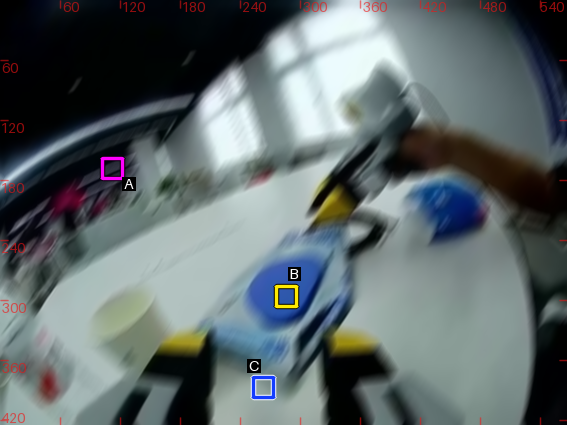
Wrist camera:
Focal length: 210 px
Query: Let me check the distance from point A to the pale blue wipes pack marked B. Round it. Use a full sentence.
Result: The distance of point A from the pale blue wipes pack marked B is about 252 in.
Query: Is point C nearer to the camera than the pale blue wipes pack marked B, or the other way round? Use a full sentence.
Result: For the pale blue wipes pack marked B versus point C, closer to the camera is point C.
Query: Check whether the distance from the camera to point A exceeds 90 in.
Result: yes
